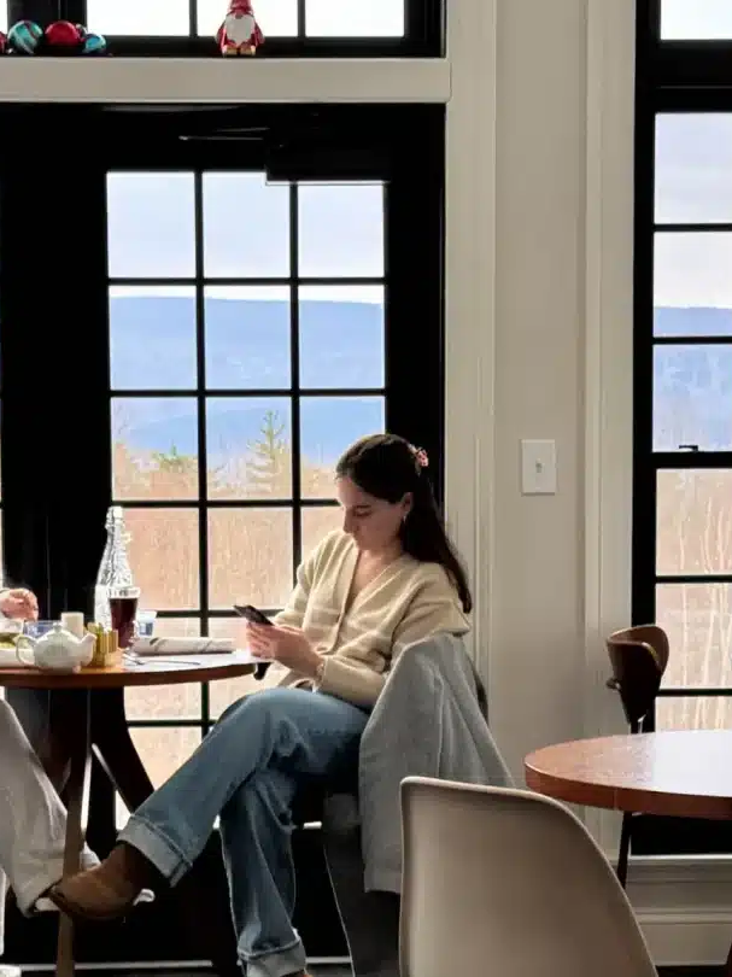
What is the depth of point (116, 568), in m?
4.00
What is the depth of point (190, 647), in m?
3.90
